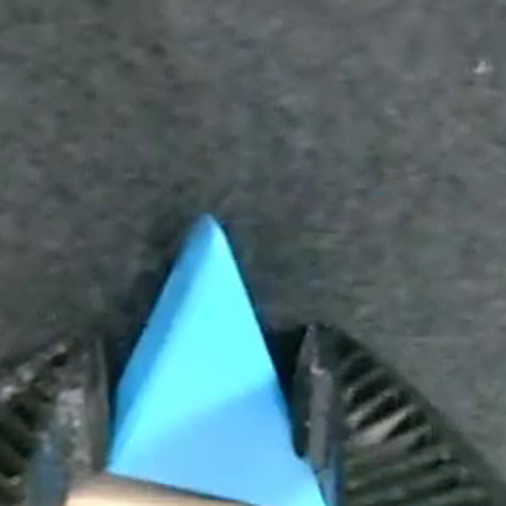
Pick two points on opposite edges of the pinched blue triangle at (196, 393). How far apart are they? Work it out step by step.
Real span ≈ 2.3 cm
Opposite edges: (113, 425), (272, 365)
Span in the image = sqrt((272 - 113)^2 + (425 - 365)^2) = 170 px
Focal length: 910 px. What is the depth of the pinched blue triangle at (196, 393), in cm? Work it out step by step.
Depth = focal length * real span / span in the image = 910 * 2.3 / 170 = 12.3 cm
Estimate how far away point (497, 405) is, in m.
0.14
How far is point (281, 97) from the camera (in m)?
0.12
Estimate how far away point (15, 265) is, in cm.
11.7
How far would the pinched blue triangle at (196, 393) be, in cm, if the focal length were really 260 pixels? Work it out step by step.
Depth = focal length * real span / span in the image = 260 * 2.3 / 170 = 3.5 cm
